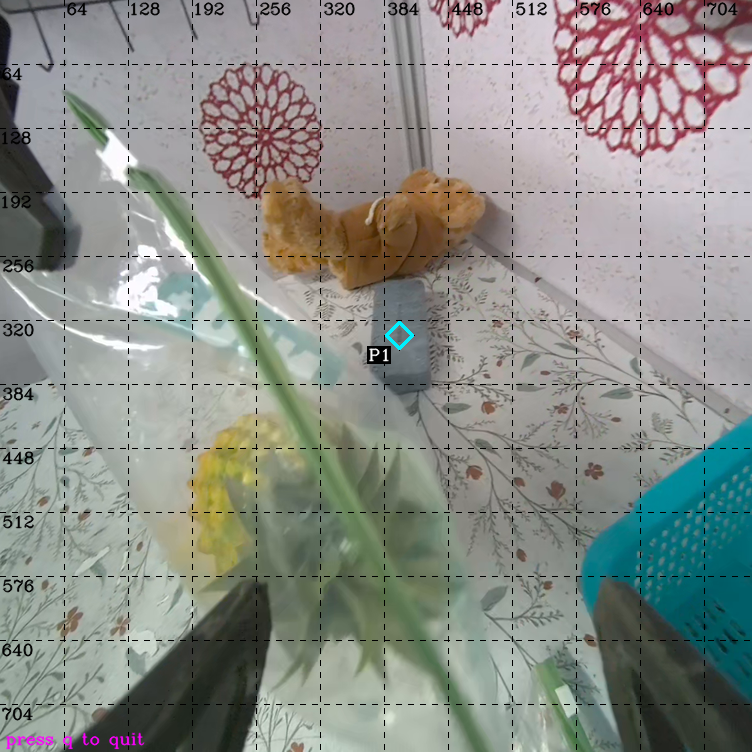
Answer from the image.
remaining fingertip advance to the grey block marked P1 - 38.9cm
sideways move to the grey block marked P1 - left: 4.3cm
